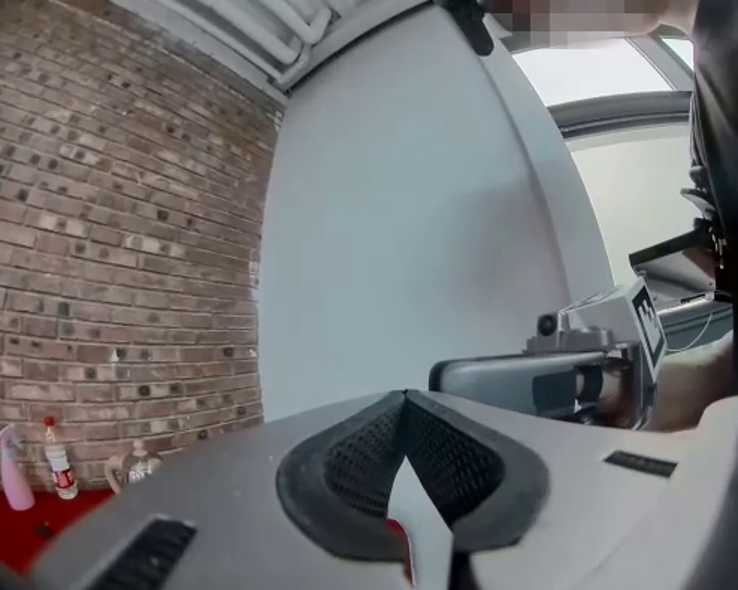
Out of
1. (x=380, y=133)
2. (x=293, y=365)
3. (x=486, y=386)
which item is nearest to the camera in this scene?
(x=486, y=386)

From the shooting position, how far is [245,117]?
0.896 m

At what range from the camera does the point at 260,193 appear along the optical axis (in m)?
0.982

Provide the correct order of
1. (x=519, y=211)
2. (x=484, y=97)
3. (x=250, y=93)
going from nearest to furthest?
(x=519, y=211) → (x=484, y=97) → (x=250, y=93)

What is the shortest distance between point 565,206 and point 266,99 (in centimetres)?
152.3

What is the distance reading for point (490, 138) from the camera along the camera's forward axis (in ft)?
1.422

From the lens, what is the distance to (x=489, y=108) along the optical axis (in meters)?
0.435

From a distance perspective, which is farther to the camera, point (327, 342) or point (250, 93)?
point (250, 93)

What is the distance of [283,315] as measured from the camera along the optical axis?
0.813 metres

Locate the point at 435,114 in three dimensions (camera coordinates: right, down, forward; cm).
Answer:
(18.2, -53.5, 52.8)

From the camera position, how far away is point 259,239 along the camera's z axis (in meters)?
0.966

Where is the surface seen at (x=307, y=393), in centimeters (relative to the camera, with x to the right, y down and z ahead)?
(-20.7, 32.3, 71.0)

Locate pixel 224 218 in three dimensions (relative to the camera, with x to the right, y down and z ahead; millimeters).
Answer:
(-602, -304, 836)

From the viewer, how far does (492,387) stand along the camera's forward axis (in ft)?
0.326

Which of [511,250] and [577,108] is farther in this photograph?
[577,108]

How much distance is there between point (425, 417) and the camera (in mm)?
88

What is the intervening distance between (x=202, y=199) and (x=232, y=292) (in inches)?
15.20

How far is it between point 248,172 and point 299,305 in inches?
27.95

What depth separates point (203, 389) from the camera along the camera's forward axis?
27.62 inches

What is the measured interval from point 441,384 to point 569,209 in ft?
1.540

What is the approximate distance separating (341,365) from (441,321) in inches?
12.47

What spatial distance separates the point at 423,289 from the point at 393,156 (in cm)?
41.5
